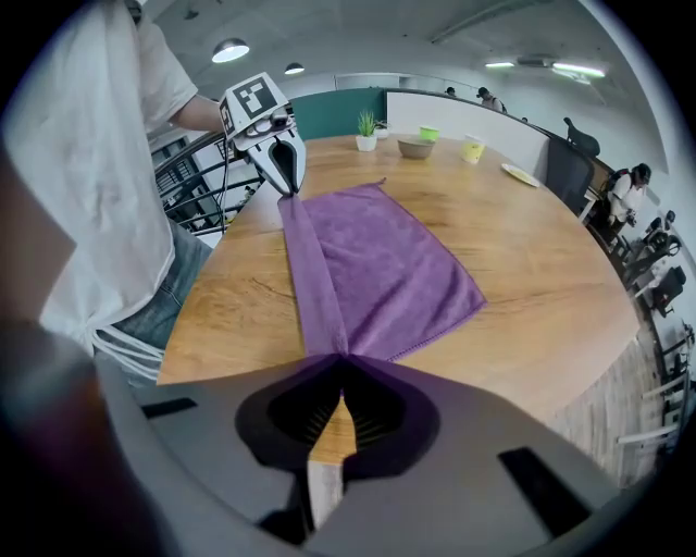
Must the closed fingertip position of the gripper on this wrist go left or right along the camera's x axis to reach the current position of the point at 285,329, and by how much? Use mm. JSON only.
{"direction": "left", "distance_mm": 55}

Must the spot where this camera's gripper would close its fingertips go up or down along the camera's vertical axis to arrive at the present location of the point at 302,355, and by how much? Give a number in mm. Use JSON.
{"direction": "down", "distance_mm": 23}

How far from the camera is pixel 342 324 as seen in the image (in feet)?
0.49

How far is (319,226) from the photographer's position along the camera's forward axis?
0.24 metres

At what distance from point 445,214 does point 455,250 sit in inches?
3.23

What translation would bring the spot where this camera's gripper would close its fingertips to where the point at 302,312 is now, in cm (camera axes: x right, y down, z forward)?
(-3.7, -1.4, 5.6)

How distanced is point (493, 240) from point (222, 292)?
0.40 metres

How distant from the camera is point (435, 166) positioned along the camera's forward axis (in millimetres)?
358

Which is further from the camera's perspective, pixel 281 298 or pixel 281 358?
pixel 281 298

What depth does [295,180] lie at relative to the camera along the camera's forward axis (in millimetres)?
254

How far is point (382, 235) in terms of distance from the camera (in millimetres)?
217

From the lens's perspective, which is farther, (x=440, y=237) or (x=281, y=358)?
(x=440, y=237)

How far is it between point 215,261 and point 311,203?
194mm

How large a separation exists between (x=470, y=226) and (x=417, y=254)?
119 millimetres

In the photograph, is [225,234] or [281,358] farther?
[225,234]

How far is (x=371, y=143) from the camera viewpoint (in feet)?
1.44

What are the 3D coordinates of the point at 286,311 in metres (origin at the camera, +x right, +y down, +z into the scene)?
(-0.064, 0.039, 0.168)

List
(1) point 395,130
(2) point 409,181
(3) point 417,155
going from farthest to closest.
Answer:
(1) point 395,130, (3) point 417,155, (2) point 409,181

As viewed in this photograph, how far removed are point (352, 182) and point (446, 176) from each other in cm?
22.7

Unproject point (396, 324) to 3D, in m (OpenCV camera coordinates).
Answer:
(0.047, 0.047, 0.147)

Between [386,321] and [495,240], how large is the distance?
0.21 metres

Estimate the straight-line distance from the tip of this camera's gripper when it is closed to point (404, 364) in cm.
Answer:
6.5

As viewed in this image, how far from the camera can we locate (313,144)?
61.8 cm

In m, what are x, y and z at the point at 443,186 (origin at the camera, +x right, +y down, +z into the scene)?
(0.205, -0.186, 0.292)

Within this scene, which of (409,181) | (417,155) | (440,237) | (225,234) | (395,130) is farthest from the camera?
(395,130)

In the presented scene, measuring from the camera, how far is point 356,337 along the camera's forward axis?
143 mm

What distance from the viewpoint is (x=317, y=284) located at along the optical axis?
0.18 m
